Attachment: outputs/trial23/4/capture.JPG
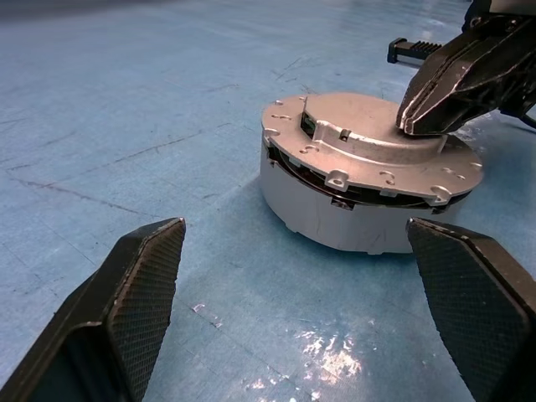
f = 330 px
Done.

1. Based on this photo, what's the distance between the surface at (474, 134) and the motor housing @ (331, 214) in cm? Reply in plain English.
That's roughly 17.4 cm.
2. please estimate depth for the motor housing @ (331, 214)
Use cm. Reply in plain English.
11.9 cm, roughly.
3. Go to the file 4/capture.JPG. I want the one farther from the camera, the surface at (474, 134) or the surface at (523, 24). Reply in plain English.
The surface at (474, 134) is further away.
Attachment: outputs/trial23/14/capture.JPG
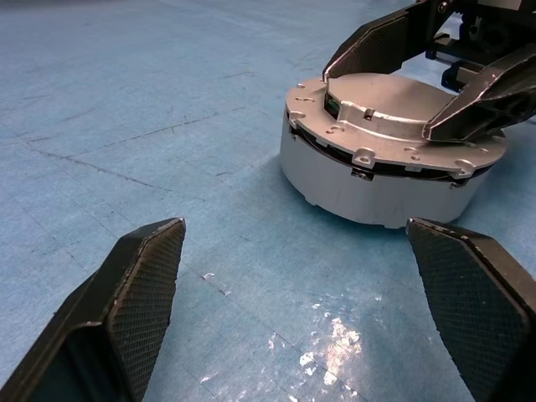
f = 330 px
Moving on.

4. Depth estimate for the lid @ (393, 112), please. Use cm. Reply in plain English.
12.5 cm, roughly.
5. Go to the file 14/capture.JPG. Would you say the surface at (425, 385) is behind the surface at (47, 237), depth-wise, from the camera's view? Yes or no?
No.
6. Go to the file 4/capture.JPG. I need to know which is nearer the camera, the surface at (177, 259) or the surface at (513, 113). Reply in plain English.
I'd say the surface at (177, 259).
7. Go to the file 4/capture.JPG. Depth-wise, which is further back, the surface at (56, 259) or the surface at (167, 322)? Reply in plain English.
The surface at (56, 259) is further.
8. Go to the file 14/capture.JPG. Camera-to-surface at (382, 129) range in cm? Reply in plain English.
12.5 cm or so.
